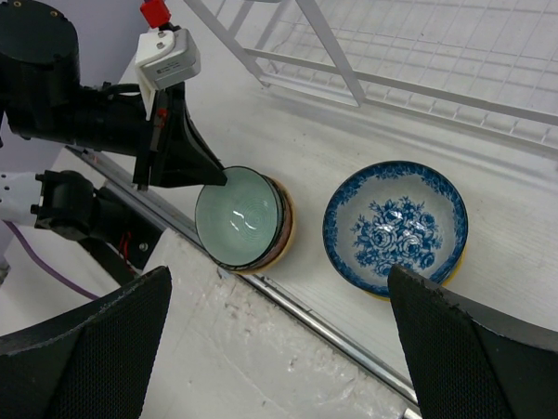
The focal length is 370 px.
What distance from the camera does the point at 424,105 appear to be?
0.423m

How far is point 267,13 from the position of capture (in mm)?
600

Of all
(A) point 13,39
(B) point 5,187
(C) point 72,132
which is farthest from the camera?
(B) point 5,187

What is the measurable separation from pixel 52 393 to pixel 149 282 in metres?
0.052

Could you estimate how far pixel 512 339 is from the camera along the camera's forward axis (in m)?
0.070

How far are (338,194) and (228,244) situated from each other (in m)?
0.156

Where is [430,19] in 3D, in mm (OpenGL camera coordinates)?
(189, 237, -454)

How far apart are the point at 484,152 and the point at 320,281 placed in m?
0.224

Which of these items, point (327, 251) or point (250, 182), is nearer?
point (327, 251)

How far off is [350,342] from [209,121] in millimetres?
400

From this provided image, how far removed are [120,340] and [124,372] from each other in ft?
0.034

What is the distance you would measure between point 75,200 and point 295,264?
31.7 centimetres

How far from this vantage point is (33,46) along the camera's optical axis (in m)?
0.255

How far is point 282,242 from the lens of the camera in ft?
1.283

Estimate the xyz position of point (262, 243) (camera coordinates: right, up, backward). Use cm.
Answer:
(-1.8, -3.8, -40.4)

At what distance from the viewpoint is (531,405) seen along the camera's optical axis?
62 mm

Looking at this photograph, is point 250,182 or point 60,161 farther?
point 60,161

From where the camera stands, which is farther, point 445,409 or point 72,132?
point 72,132

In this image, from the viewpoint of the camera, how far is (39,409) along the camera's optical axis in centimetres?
6.7

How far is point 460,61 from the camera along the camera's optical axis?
0.419 metres

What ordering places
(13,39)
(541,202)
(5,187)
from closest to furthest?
(13,39) → (541,202) → (5,187)

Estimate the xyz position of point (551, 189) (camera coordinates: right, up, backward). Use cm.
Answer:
(25.8, 1.9, -33.9)

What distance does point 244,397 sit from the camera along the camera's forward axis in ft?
1.392
